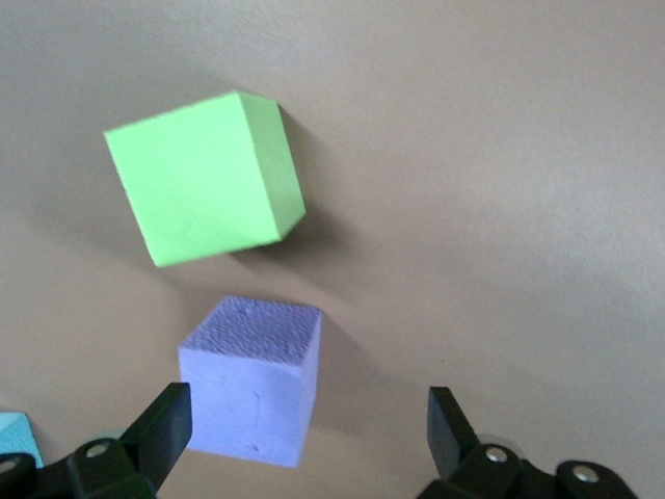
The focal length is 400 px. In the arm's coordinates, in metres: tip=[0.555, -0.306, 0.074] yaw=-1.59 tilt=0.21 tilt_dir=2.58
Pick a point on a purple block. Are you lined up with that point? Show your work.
Purple block: pixel (249, 379)
Going straight down, the gripper lands at: (333, 321)
Error right in the image ~ -0.033 m
Error up in the image ~ -0.004 m
Image right, in the arm's axes = (cos(yaw), sin(yaw)) = (cos(-1.59), sin(-1.59)) = (-0.019, -1.000)
Image up, in the arm's axes = (-sin(yaw), cos(yaw)) = (1.000, -0.019)
Move = error right * image right + error up * image up = -0.033 * (-0.019, -1.000) + (-0.004) * (1.000, -0.019) = (-0.003, 0.033) m
New position = tip + move = (0.555, -0.306) + (-0.003, 0.033) = (0.552, -0.273) m
Length of the move = sqrt((-0.003)**2 + 0.033**2) = 0.033 m
Lined up (within 0.02 m)? 0.033 >= 0.02, so no
